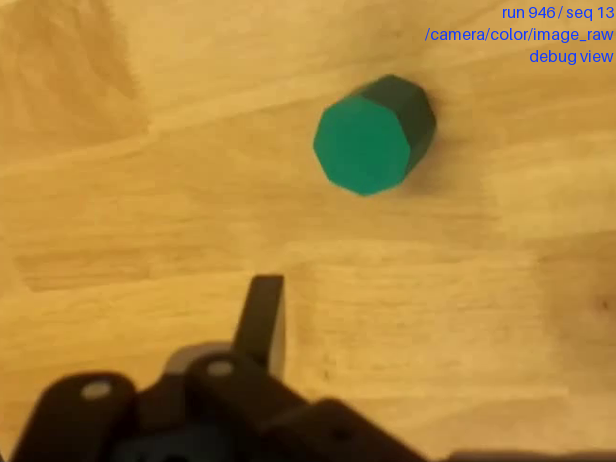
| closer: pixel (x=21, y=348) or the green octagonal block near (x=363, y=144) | The green octagonal block near (x=363, y=144). |
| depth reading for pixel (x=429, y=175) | 29 centimetres. |
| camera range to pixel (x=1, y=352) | 46 centimetres. |
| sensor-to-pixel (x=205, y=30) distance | 31 centimetres. |
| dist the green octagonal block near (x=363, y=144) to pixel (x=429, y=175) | 5 centimetres. |
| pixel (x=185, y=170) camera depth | 34 centimetres. |
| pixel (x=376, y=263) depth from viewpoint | 32 centimetres. |
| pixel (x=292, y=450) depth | 9 centimetres. |
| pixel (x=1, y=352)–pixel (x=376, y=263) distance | 28 centimetres. |
